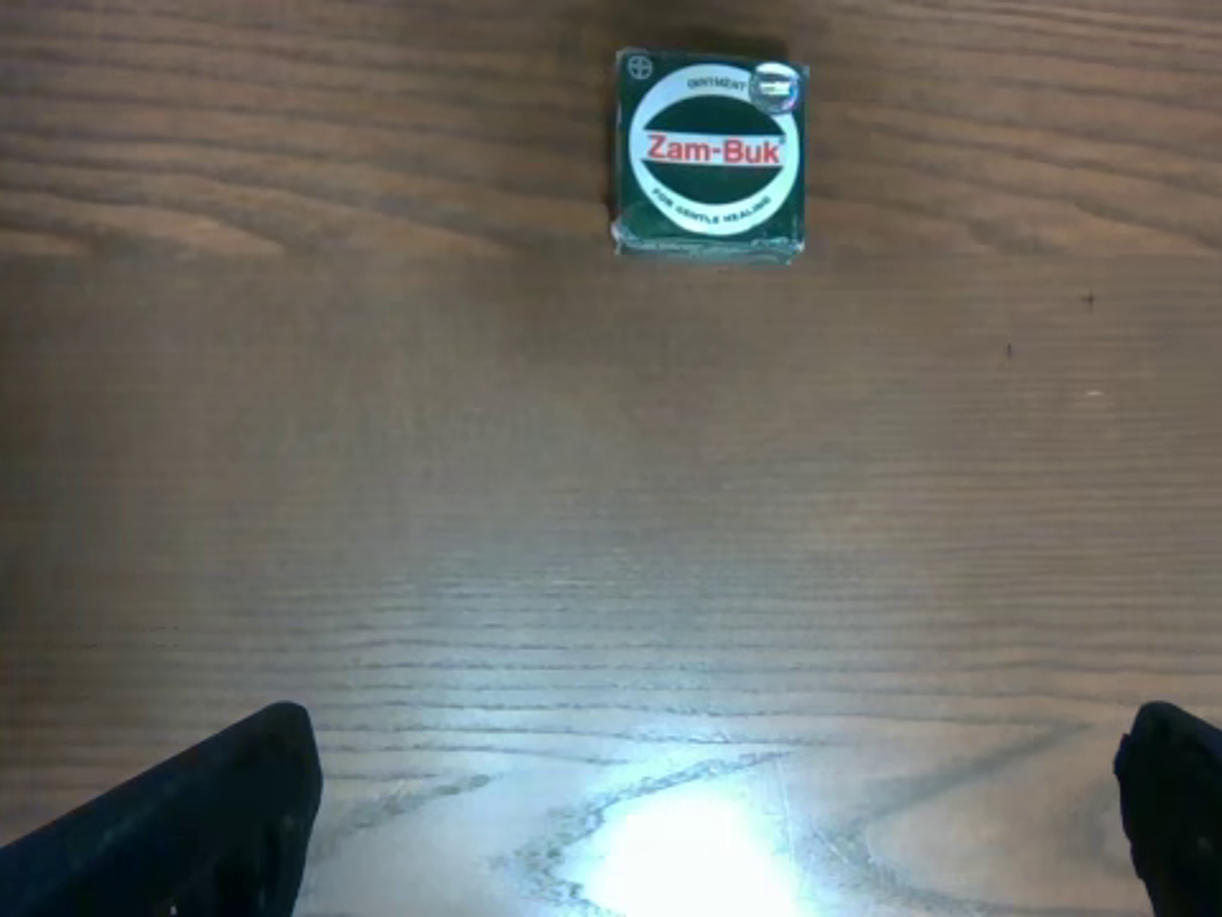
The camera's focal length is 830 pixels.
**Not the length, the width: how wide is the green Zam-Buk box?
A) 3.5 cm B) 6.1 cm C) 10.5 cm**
B

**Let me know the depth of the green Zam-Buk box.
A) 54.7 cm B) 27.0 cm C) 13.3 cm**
B

